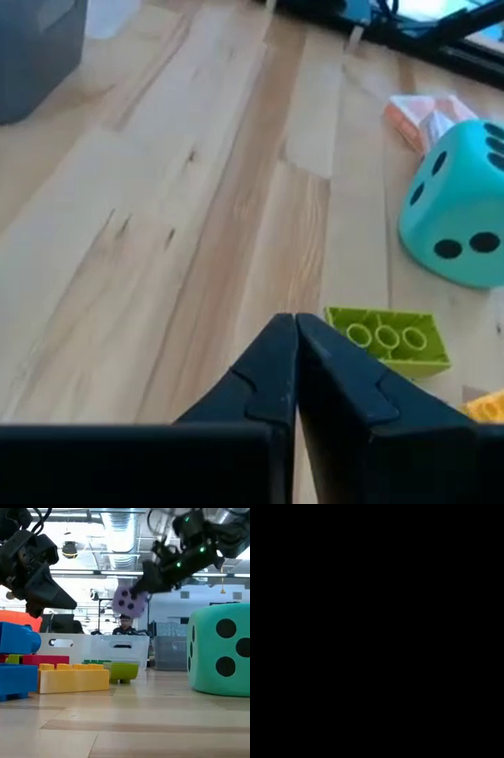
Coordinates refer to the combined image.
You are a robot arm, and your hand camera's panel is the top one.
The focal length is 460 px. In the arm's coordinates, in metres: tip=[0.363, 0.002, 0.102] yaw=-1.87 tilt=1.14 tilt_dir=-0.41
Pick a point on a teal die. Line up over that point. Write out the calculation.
Teal die: at (489, 203)
Where the gripper would land: (216, 486)
Offset right in the image ≈ 0.135 m
Offset up in the image ≈ 0.139 m
Image right, in the arm's axes = (cos(yaw), sin(yaw)) = (cos(-1.87), sin(-1.87)) = (-0.295, -0.956)
Image up, in the arm's axes = (-sin(yaw), cos(yaw)) = (0.956, -0.295)
Move = offset right × image right + offset up × image up = 0.135 × (-0.295, -0.956) + 0.139 × (0.956, -0.295) = (0.093, -0.170) m
Target = tip + move = (0.363, 0.002) + (0.093, -0.170) = (0.456, -0.168) m
Distance to move = √(0.093² + (-0.170)²) = 0.194 m
Lined up already (within 0.02 m)? 0.194 ≥ 0.02, so no
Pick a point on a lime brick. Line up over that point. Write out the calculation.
Lime brick: at (388, 340)
Where the gripper would land: (216, 486)
Offset right in the image ≈ 0.083 m
Offset up in the image ≈ 0.072 m
Image right, in the arm's axes = (cos(yaw), sin(yaw)) = (cos(-1.87), sin(-1.87)) = (-0.295, -0.956)
Image up, in the arm's axes = (-sin(yaw), cos(yaw)) = (0.956, -0.295)
Move = offset right × image right + offset up × image up = 0.083 × (-0.295, -0.956) + 0.072 × (0.956, -0.295) = (0.044, -0.101) m
Target = tip + move = (0.363, 0.002) + (0.044, -0.101) = (0.407, -0.099) m
Distance to move = √(0.044² + (-0.101)²) = 0.110 m
Lined up already (within 0.02 m)? 0.110 ≥ 0.02, so no
